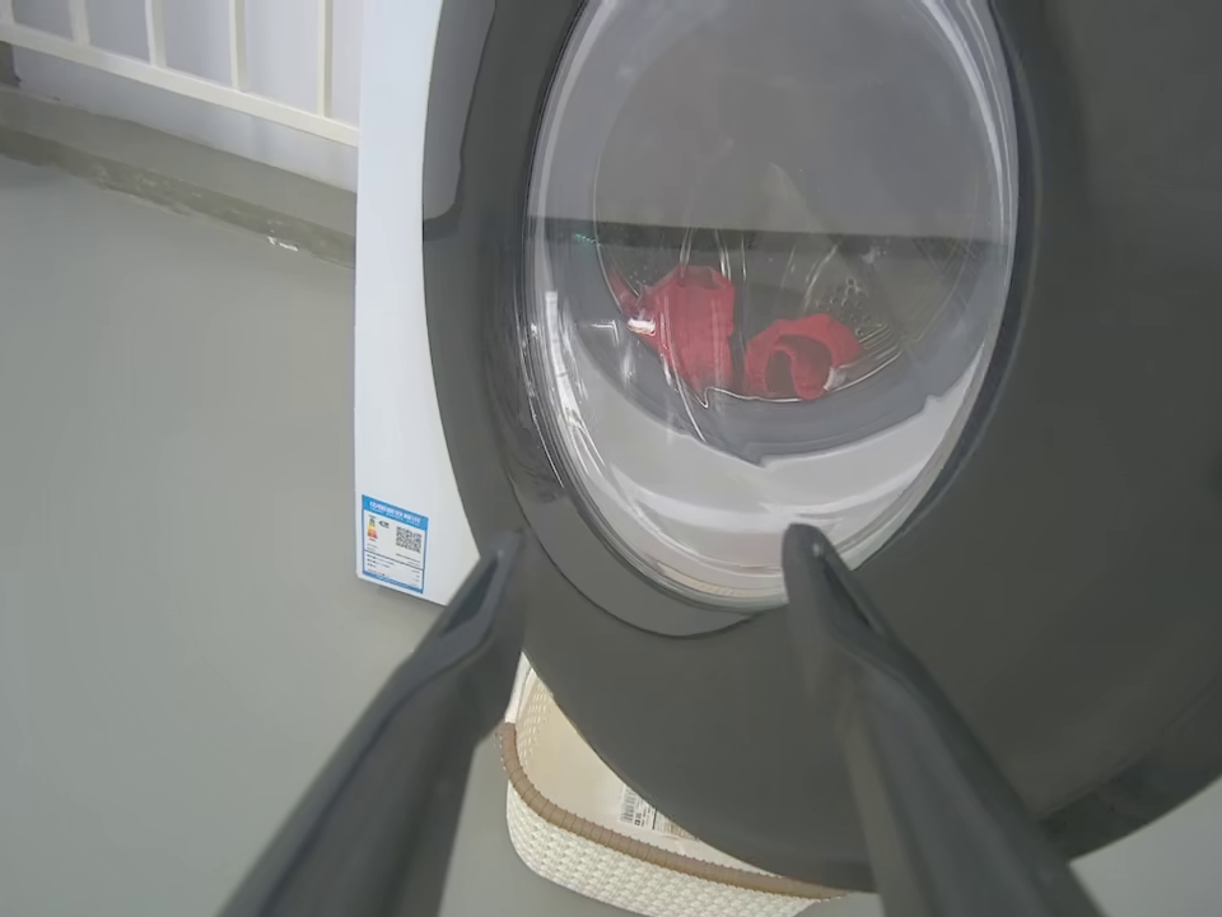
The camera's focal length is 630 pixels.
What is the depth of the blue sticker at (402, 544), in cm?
62.0
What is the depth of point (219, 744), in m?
0.46
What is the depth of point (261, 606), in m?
0.55
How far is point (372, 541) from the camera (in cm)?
58.6
